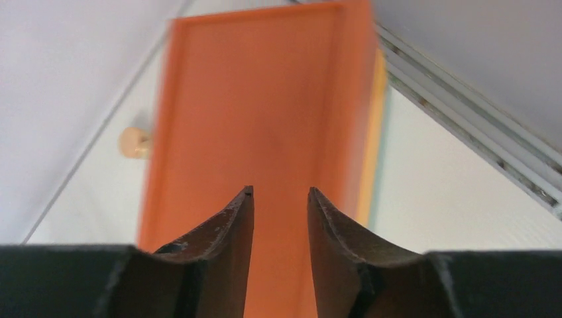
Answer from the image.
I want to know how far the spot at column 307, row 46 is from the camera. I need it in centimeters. Roughly 17.5 centimeters from the viewpoint.
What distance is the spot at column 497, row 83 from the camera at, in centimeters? The spot at column 497, row 83 sits about 31.2 centimeters away.
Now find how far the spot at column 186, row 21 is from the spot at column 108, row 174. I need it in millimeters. Looks like 487 millimeters.
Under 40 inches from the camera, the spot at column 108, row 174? Yes
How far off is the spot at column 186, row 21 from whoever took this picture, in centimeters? It's 21.7 centimeters away.
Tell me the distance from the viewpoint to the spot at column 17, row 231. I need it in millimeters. Depth: 680 millimeters.
